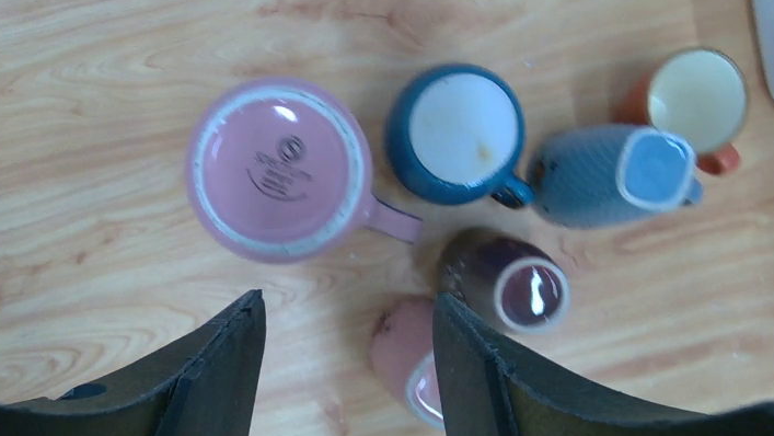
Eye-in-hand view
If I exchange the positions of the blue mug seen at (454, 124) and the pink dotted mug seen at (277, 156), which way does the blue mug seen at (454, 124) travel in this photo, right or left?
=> left
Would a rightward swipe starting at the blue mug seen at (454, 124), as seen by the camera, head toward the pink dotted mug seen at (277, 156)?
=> no
